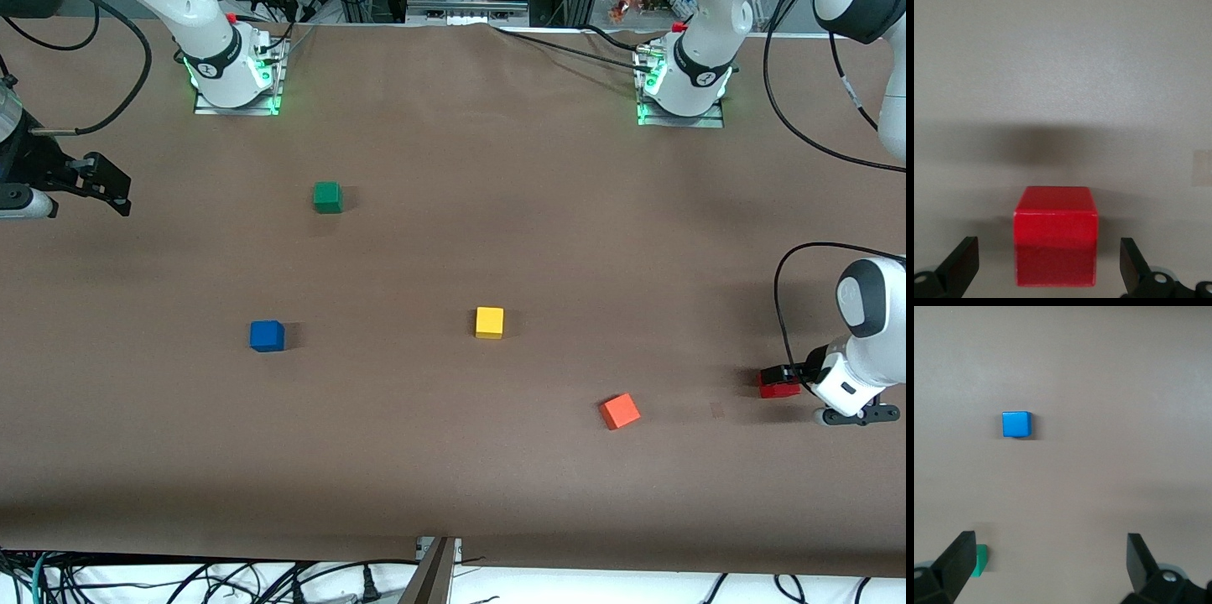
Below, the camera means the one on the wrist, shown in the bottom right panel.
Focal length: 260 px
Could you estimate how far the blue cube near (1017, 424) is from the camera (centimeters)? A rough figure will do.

That's 51 cm.

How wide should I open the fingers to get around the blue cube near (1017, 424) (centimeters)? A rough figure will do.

6 cm, roughly.

